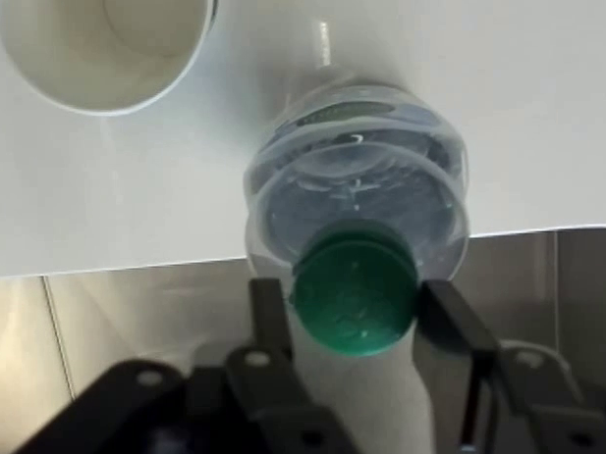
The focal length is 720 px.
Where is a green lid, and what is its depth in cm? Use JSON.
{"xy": [356, 297], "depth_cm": 17.6}
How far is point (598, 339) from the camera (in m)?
0.46
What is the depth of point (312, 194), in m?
0.21
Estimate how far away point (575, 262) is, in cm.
50.2
